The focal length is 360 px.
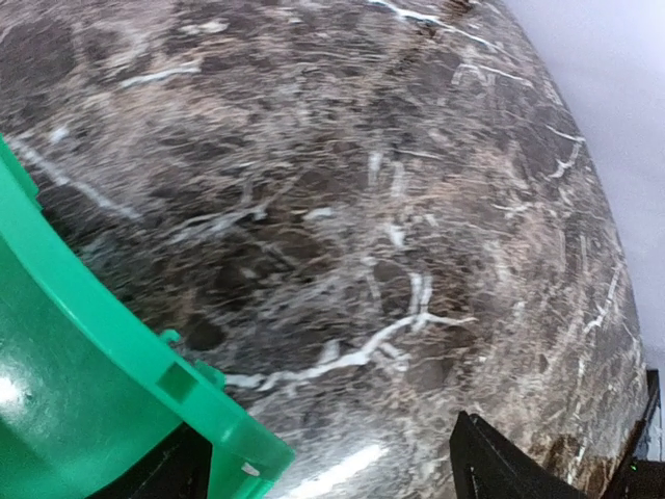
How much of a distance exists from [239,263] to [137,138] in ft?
0.254

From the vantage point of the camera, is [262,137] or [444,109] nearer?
[262,137]

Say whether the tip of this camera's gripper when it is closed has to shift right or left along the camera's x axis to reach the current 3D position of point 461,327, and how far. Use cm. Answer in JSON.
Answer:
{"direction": "right", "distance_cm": 8.2}

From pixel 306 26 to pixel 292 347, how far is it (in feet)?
0.654

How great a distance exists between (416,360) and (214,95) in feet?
0.583

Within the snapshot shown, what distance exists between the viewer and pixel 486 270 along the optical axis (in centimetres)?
22.4

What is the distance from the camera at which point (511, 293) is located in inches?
9.11

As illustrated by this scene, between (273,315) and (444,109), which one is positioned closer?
(273,315)

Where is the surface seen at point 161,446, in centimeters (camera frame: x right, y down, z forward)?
(-4.1, 4.9, 7.4)

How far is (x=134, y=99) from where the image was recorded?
0.149 m

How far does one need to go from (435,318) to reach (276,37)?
0.195 m

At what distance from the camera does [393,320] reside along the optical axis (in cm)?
18.3

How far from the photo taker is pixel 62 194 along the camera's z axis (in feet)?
0.415

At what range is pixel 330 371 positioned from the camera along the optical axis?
0.163 m

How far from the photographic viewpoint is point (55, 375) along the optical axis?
108mm

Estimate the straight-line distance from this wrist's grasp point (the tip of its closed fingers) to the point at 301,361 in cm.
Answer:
6.7

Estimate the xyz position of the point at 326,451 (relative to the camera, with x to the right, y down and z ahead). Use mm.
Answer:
(1, 96, 153)

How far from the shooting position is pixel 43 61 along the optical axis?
12.9 centimetres

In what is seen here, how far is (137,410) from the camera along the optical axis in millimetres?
120

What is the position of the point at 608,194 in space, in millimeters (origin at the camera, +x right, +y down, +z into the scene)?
(399, -78, 385)

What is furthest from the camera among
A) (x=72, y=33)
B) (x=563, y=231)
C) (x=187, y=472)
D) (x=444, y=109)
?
(x=563, y=231)

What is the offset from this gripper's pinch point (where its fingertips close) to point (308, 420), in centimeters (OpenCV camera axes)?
(-1.0, 2.4, 6.0)

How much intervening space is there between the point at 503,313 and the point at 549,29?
0.490 metres

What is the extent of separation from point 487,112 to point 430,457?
26.9 centimetres

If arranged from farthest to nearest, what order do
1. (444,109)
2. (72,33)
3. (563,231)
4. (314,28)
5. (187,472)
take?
(563,231) > (444,109) > (314,28) > (72,33) > (187,472)

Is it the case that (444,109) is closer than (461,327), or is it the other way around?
(461,327)

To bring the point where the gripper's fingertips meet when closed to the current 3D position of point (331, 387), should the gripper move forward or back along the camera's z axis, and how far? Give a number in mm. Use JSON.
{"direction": "forward", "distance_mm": 69}
